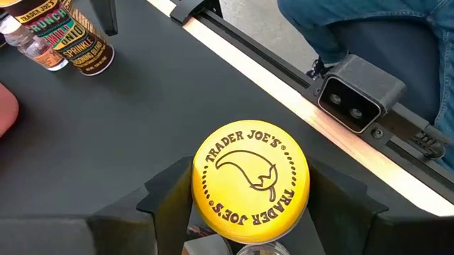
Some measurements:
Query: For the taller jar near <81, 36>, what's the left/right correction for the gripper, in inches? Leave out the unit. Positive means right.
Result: -6.5
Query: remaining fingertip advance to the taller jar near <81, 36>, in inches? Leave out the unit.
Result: 6.2
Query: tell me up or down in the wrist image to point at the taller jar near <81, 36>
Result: up
